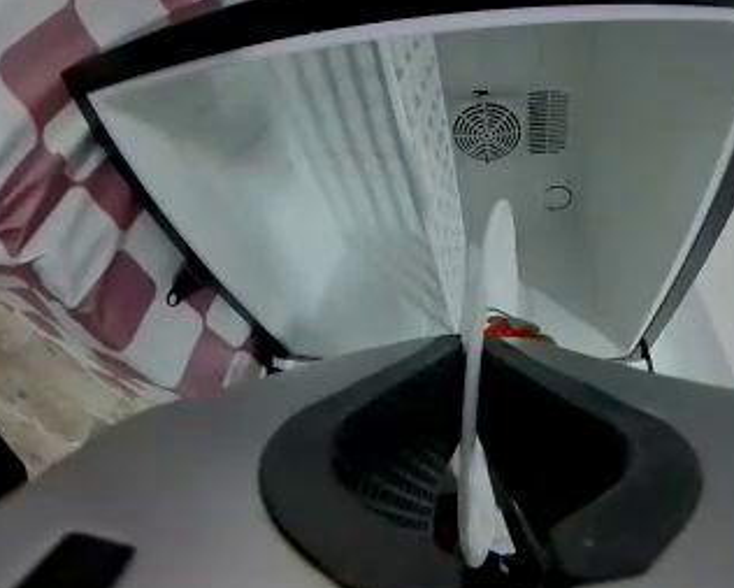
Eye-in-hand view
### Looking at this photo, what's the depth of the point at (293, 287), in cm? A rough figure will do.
46

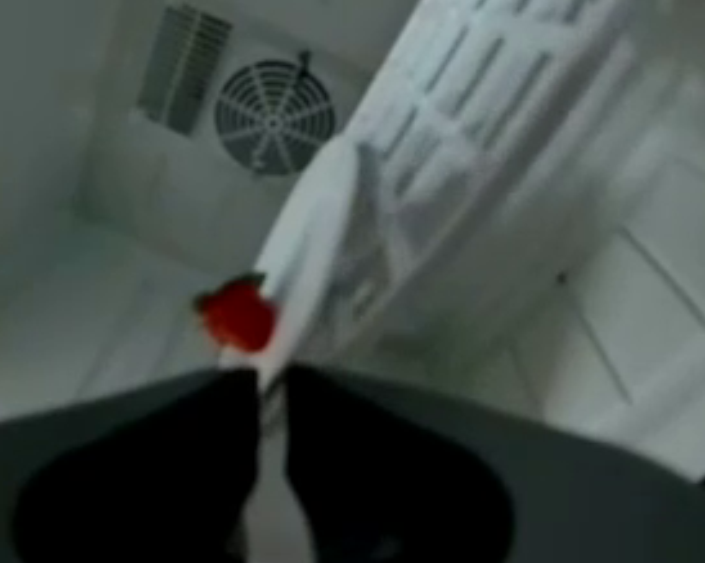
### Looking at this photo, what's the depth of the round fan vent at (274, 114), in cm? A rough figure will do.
23

